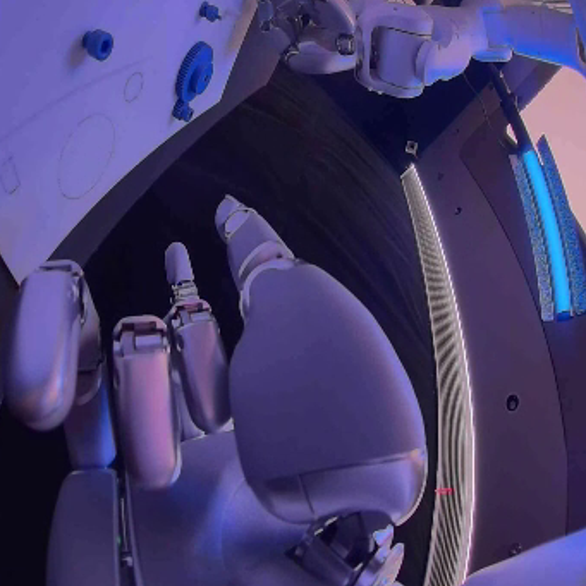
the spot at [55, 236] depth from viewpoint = 12 cm.
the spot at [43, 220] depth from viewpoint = 10 cm.
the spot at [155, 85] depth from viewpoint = 16 cm.
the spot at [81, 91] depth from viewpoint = 8 cm.
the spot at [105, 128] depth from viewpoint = 13 cm.
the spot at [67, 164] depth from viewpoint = 10 cm.
